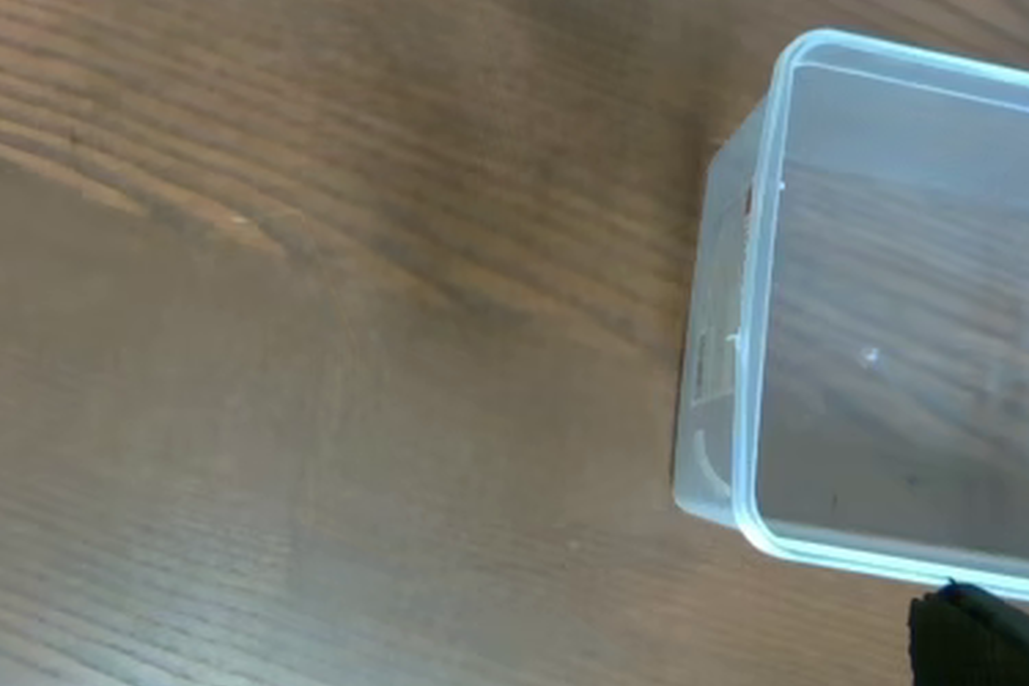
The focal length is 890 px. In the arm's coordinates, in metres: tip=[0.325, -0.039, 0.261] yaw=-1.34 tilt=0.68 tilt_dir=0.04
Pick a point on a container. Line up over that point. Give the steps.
Container: at (1016, 393)
Going straight down, the gripper lands at: (375, 537)
Error right in the image: about 0.289 m
Error up in the image: about 0.065 m
Image right, in the arm's axes = (cos(yaw), sin(yaw)) = (cos(-1.34), sin(-1.34)) = (0.229, -0.973)
Image up, in the arm's axes = (-sin(yaw), cos(yaw)) = (0.973, 0.229)
Move = error right * image right + error up * image up = 0.289 * (0.229, -0.973) + 0.065 * (0.973, 0.229) = (0.129, -0.266) m
Target = tip + move = (0.325, -0.039) + (0.129, -0.266) = (0.454, -0.305) m
Distance to move = sqrt(0.129^2 + (-0.266)^2) = 0.296 m
Lined up to begin with (within 0.02 m)? 0.296 >= 0.02, so no
